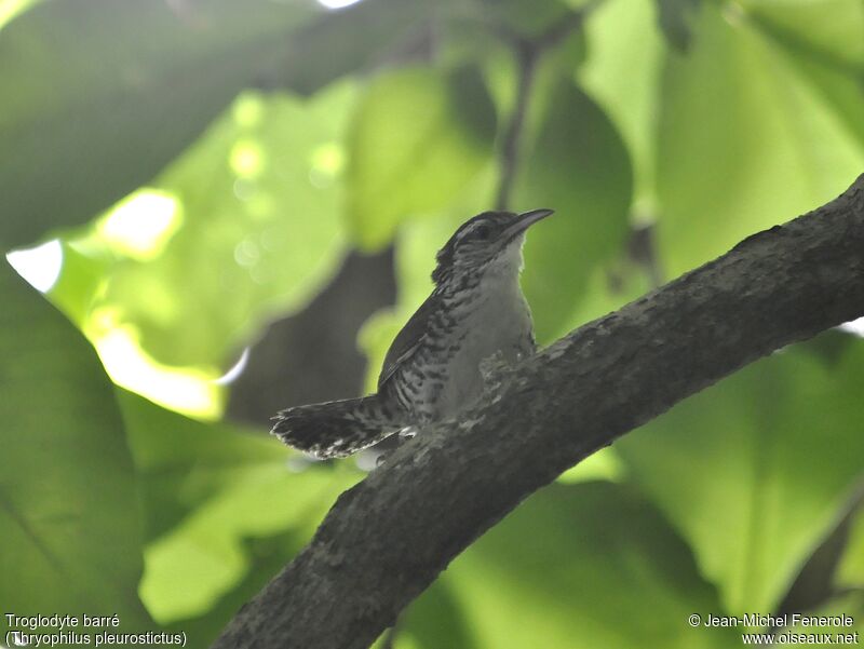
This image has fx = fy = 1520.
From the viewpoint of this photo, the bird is 55.3 cm away.
